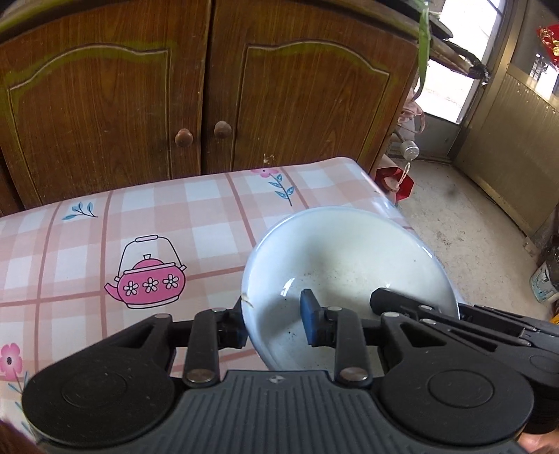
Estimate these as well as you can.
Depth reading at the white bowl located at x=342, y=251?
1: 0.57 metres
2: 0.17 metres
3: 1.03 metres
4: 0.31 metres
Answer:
2: 0.17 metres
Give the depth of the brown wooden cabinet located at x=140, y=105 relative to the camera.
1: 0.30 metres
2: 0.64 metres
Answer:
1: 0.30 metres
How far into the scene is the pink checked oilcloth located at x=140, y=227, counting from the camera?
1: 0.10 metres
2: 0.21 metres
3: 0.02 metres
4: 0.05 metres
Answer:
2: 0.21 metres
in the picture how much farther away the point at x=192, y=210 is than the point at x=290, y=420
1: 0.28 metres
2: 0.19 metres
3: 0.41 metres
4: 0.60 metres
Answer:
2: 0.19 metres
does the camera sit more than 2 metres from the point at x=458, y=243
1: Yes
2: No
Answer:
2: No
